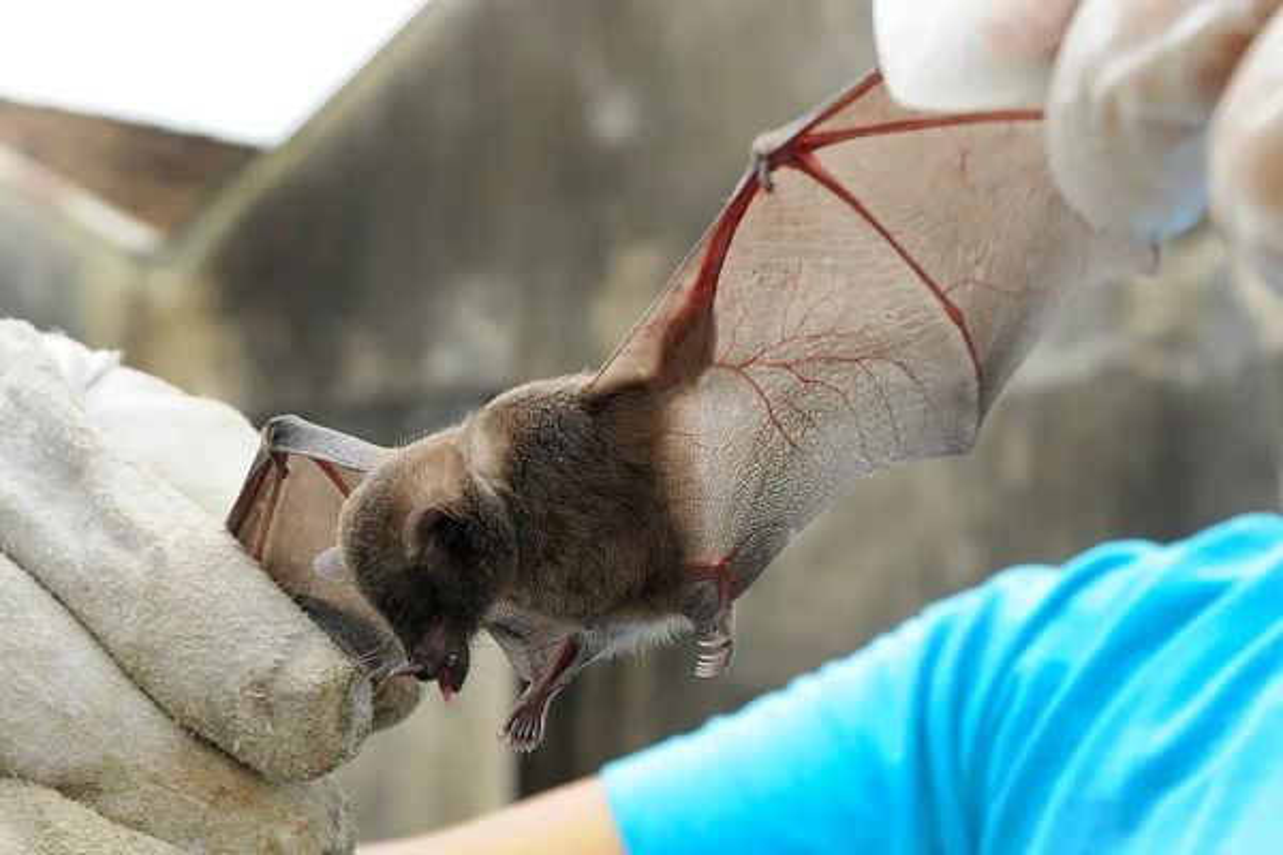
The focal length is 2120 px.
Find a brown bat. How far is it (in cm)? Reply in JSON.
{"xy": [713, 402], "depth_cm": 27.4}
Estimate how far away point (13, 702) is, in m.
0.228
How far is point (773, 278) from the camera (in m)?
0.268
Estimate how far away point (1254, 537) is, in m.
0.307
